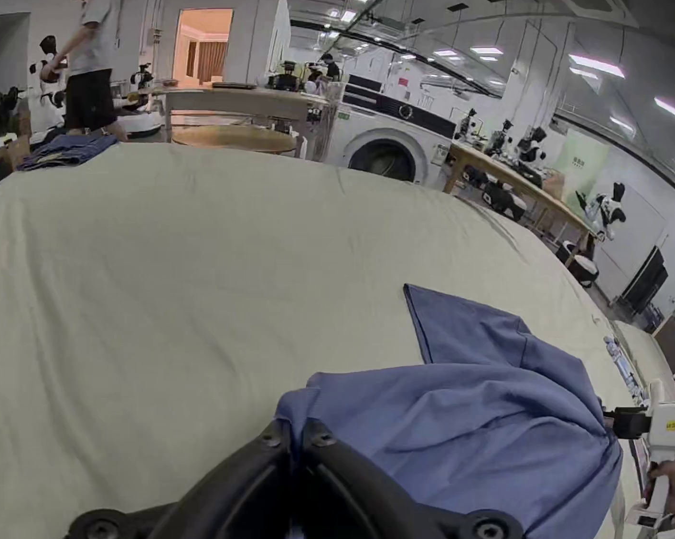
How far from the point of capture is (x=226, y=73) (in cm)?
437.6

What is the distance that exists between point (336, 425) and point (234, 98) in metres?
1.363

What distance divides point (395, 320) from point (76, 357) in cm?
34.0

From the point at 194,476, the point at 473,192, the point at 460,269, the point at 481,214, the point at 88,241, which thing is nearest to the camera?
the point at 194,476

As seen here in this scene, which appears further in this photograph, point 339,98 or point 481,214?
point 339,98

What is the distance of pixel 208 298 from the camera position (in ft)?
0.847

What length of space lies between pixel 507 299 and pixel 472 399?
341 mm

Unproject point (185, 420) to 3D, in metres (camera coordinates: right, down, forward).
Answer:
(-0.110, 0.112, 0.157)

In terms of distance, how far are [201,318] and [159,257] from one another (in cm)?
11.5

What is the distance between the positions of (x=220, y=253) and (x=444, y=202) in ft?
2.409

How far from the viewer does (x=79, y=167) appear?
0.428m

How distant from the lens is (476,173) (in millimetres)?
4660

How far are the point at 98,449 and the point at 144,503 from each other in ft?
0.176

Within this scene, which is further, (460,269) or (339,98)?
(339,98)

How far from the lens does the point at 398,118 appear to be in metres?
1.119

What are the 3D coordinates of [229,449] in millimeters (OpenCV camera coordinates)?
(-74, 129, 154)

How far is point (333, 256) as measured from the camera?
0.388 metres

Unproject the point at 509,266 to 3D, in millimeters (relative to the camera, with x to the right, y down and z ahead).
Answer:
(421, -17, 590)

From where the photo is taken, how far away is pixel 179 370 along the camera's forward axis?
0.614 feet

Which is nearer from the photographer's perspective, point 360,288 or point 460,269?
point 360,288

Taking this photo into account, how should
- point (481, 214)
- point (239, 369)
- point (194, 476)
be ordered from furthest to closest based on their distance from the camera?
point (481, 214) → point (239, 369) → point (194, 476)

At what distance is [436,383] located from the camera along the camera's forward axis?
19.4cm

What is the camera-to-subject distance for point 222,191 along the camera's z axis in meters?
0.467
